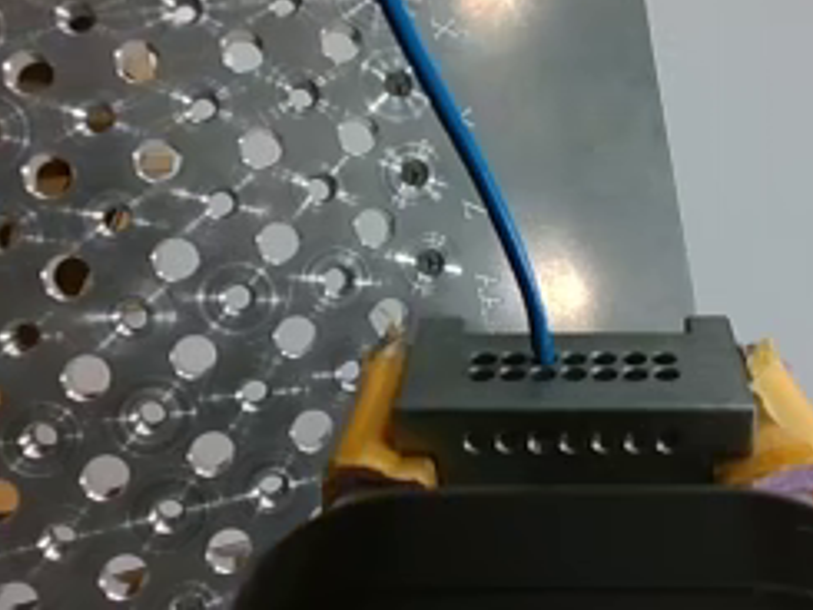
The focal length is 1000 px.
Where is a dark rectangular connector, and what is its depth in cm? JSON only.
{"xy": [635, 416], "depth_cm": 10.9}
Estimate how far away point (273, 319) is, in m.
0.207
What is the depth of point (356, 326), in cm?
21.3
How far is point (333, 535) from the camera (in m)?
0.078
